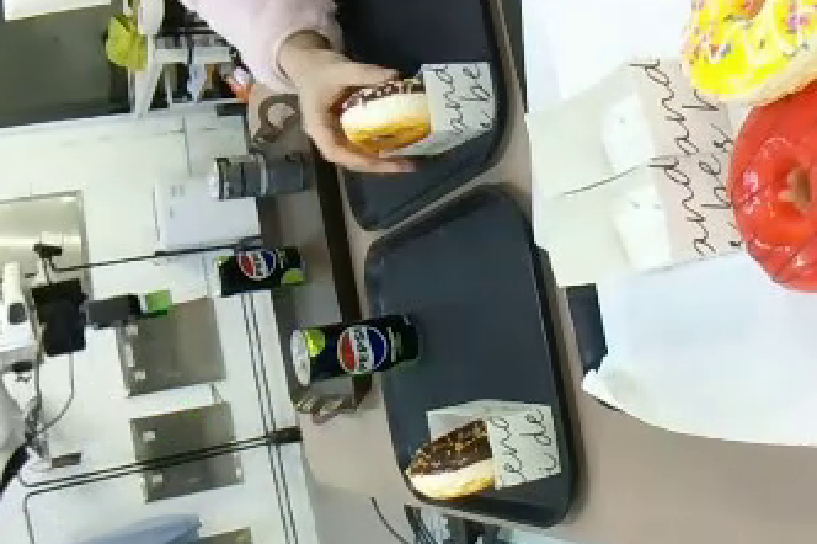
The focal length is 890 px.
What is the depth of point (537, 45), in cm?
54.6
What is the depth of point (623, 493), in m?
0.60
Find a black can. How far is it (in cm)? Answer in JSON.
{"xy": [267, 269], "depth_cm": 110.1}
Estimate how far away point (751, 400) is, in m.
0.44
